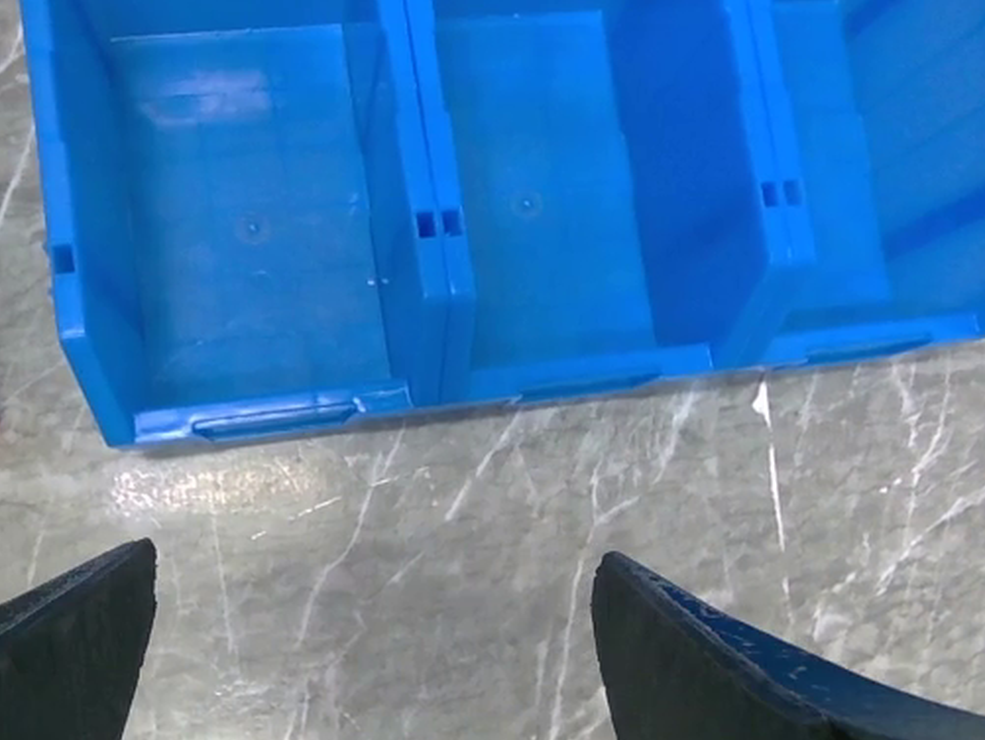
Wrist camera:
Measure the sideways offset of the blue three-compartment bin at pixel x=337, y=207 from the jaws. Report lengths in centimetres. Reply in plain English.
The off-center distance of the blue three-compartment bin at pixel x=337, y=207 from the gripper centerline is 3.3 centimetres left.

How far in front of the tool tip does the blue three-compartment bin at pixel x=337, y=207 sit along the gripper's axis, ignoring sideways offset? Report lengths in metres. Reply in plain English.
To be level with the blue three-compartment bin at pixel x=337, y=207, the gripper must still advance 0.294 metres.

